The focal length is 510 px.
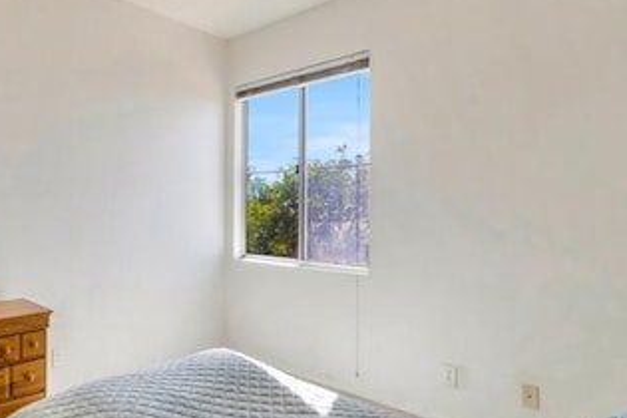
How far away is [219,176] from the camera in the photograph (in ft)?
12.6

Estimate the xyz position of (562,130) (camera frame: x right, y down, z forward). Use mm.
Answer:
(1068, -350, 2623)

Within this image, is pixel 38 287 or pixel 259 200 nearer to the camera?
pixel 38 287

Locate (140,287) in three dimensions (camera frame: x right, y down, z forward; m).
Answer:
(-1.17, 0.53, 3.22)

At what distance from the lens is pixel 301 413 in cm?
174

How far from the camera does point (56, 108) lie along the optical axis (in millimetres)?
2715

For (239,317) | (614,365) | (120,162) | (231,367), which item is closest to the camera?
(231,367)

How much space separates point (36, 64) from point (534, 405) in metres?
3.11

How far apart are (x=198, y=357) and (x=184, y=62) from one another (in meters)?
2.28

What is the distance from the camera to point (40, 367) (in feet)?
7.21

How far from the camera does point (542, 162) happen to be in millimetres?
2672

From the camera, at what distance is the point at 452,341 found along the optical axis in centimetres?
291

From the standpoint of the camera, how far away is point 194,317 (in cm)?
364

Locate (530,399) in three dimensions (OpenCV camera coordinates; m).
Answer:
(0.98, 0.91, 2.70)

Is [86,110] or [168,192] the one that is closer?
[86,110]

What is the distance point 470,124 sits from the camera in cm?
286

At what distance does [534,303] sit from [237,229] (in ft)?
6.68

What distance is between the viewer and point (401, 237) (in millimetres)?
3076

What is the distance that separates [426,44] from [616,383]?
5.99ft

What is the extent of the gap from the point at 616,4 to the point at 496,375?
1744 millimetres

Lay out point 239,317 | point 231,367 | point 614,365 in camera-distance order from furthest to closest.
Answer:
point 239,317 → point 614,365 → point 231,367

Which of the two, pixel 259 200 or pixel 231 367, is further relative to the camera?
pixel 259 200

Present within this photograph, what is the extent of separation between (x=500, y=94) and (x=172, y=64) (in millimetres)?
2038
